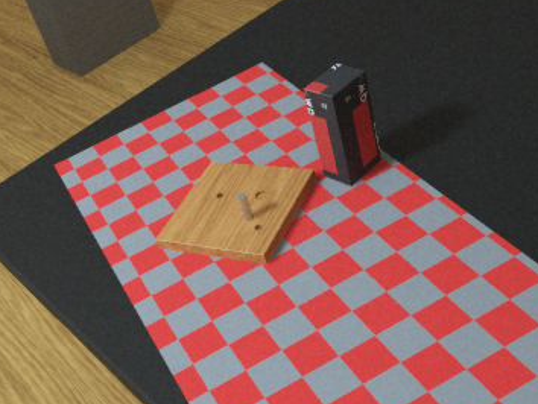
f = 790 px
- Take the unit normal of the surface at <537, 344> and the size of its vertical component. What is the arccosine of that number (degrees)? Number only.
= 0
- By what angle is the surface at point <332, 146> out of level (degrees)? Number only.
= 90
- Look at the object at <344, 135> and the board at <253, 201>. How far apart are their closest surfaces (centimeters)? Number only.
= 0.8
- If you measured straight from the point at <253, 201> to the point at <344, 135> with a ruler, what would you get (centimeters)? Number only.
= 10.6
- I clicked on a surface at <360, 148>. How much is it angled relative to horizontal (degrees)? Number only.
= 90
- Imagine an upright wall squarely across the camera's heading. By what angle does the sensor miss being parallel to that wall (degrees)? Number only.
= 38
